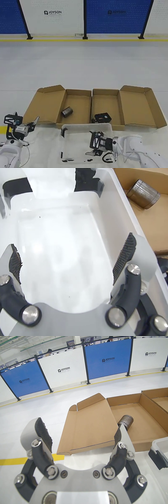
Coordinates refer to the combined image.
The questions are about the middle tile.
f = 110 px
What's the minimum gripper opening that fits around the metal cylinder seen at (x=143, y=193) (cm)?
7
